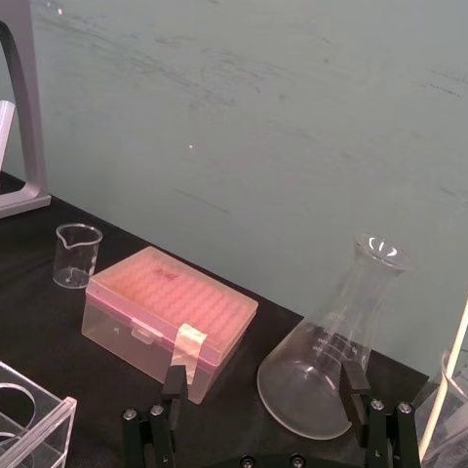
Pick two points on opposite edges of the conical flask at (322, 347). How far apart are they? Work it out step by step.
Real span ≈ 15.7 cm
Edge pixels: (291, 430), (366, 234)
Span in the image = √((366 - 291)² + (430 - 234)²) = 210 px
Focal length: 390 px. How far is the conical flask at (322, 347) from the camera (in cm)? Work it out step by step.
Depth = focal length × real span / span in the image = 390 × 15.7 / 210 = 29.2 cm
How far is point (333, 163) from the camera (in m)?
0.623
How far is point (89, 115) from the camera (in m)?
0.745
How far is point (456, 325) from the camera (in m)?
0.639
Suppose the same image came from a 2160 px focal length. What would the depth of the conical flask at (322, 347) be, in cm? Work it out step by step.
Depth = focal length × real span / span in the image = 2160 × 15.7 / 210 = 161.5 cm
